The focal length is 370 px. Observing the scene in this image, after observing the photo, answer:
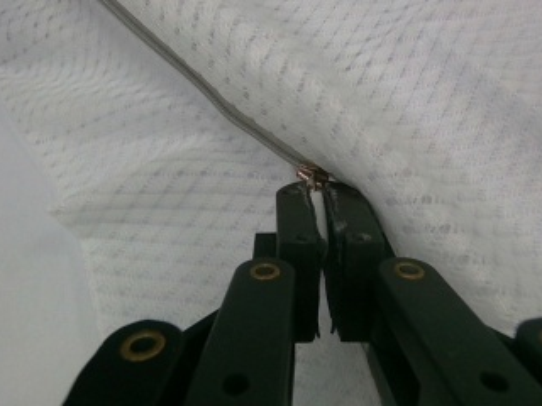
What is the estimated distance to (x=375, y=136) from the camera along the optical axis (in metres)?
0.10

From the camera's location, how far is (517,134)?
0.11 m

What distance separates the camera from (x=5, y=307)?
0.447ft

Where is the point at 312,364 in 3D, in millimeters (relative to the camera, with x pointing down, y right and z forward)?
(39, 10, 88)

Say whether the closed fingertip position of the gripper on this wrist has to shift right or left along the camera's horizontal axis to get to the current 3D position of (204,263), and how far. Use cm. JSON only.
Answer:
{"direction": "left", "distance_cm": 3.5}

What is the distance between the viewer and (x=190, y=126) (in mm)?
132

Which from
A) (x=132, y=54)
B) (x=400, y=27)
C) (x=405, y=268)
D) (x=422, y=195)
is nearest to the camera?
(x=405, y=268)

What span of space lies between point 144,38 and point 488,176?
133 millimetres

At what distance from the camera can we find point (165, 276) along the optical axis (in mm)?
124

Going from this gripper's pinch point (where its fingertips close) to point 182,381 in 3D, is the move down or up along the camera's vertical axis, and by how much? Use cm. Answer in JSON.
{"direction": "down", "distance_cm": 2.1}

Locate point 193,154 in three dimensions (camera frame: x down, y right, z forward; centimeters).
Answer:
(-1.6, -2.6, 12.5)

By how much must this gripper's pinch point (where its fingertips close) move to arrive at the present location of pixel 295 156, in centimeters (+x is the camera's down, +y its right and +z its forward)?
(-2.1, -0.8, 0.1)

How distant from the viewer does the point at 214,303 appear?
0.326ft

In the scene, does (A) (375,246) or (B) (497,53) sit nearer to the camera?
(A) (375,246)

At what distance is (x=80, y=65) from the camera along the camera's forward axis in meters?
0.17

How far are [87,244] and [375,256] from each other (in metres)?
0.11

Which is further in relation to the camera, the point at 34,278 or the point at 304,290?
the point at 34,278

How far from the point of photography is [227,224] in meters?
0.11

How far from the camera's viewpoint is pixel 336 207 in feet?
0.29

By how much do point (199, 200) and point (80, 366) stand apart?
67 millimetres

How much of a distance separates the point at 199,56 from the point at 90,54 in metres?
0.07

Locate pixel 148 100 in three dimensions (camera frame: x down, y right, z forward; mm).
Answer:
(-41, -48, 149)

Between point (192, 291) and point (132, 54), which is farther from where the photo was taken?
point (132, 54)

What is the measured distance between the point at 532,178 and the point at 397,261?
6.1 cm

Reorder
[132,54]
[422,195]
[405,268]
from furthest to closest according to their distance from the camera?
[132,54] > [422,195] > [405,268]

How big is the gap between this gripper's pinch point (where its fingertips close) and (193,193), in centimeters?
4.2

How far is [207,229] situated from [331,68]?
6.2 cm
